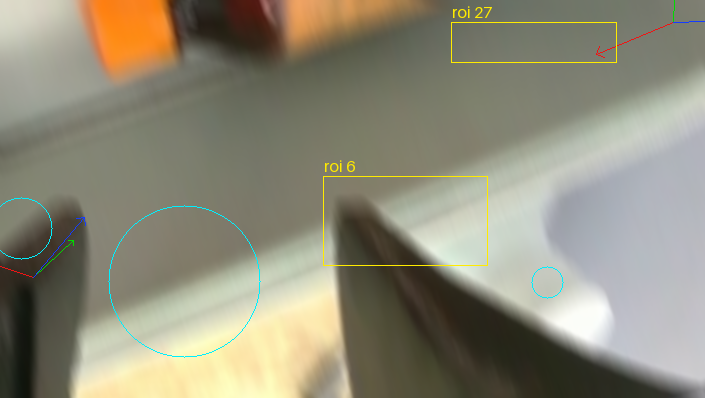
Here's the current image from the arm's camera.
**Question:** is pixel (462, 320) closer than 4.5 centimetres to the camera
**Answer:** Nope

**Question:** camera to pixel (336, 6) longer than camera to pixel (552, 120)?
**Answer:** Nope

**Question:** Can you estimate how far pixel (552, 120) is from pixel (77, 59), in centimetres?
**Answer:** 12.3

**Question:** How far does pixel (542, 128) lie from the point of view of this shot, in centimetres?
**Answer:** 21.9

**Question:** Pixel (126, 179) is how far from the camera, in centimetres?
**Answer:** 21.5

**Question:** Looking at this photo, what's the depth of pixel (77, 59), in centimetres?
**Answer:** 21.7

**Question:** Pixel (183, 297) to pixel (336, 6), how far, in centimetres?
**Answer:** 7.3

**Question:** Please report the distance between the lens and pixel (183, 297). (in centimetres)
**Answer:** 18.9

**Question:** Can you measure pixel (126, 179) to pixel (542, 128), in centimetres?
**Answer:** 10.5

